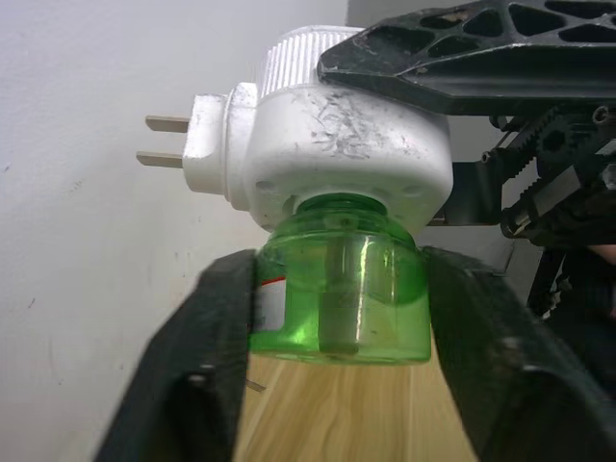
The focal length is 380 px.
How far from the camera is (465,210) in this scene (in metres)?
0.132

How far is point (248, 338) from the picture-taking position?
84 millimetres

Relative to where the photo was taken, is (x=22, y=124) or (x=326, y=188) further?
(x=22, y=124)

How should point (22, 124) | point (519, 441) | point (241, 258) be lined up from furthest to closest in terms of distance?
point (22, 124)
point (241, 258)
point (519, 441)

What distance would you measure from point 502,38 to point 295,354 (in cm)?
7.9

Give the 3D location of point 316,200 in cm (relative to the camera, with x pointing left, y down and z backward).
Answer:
(-0.2, -0.7, -8.8)

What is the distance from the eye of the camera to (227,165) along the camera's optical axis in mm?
93

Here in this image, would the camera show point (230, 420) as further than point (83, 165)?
No

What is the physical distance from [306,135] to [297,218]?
19 millimetres

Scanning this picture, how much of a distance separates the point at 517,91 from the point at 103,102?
0.293 m

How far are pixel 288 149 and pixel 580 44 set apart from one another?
0.062m

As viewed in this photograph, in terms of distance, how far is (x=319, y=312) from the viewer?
0.081 metres

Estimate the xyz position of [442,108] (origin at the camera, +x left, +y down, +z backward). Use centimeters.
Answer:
(-3.0, -2.7, -8.4)

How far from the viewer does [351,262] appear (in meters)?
0.080

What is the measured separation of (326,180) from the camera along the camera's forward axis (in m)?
0.082

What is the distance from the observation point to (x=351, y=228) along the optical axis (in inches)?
3.23

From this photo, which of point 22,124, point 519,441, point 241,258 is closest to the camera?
point 519,441

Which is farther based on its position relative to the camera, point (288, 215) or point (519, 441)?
point (288, 215)

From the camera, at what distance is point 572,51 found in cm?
7.4

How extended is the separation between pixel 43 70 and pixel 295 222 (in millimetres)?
240

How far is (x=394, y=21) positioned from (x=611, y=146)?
6.4cm

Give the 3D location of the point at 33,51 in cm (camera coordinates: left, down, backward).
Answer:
(16.4, -10.7, -22.4)

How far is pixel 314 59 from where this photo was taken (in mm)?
87
